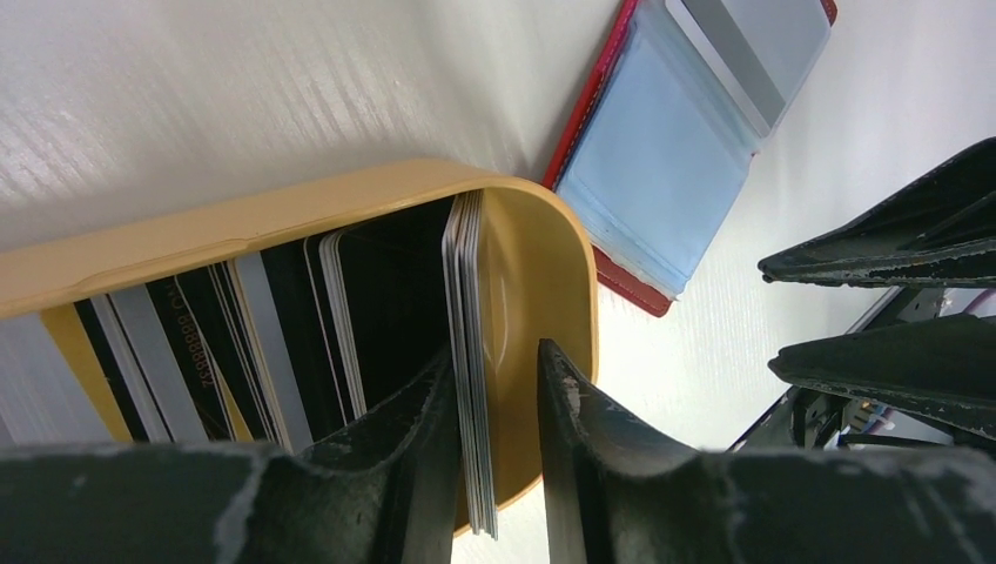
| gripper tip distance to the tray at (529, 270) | 2.5 cm |
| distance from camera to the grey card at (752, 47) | 19.7 cm |
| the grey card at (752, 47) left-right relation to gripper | right |
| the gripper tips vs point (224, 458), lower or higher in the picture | higher |
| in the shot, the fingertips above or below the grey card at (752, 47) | below |
